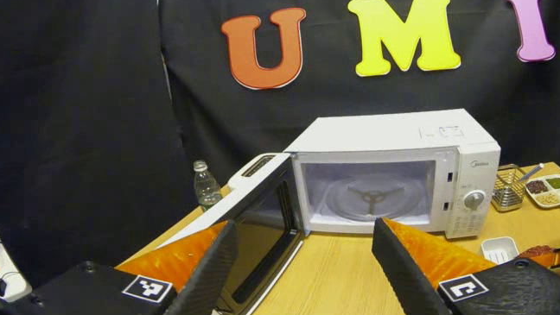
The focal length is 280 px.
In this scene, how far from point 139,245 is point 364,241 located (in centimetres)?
85.9

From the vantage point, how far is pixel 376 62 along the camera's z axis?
76.4cm

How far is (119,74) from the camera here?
0.803 m

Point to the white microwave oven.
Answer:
[396, 168]

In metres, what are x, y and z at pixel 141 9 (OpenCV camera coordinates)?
(-0.537, -0.576, 0.785)

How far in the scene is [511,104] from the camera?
0.640 m

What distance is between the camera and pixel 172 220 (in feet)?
3.423

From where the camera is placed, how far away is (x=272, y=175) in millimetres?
456

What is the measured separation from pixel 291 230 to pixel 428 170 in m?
0.311

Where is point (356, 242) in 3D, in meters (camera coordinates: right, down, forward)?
(0.153, 0.212, 0.547)

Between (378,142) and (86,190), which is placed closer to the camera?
(378,142)

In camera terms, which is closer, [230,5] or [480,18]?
[480,18]

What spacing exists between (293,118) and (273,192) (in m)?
0.485

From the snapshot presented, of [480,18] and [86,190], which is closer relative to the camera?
[480,18]

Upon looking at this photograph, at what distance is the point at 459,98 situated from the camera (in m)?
0.706

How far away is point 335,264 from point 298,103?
1.914 feet

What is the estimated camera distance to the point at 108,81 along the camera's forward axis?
781mm

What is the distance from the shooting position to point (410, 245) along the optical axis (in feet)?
0.384
